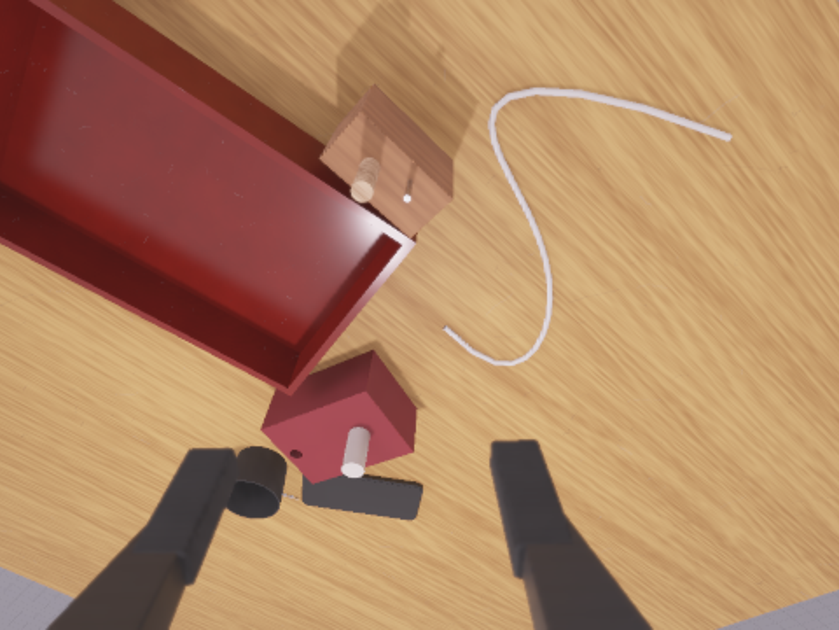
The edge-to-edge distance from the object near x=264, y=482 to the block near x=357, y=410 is 5 cm.
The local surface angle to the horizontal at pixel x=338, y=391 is 89 degrees.
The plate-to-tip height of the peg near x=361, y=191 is 4 cm.
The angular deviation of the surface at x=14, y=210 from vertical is 0 degrees.
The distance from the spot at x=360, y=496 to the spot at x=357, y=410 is 20 cm.
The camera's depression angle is 54 degrees.
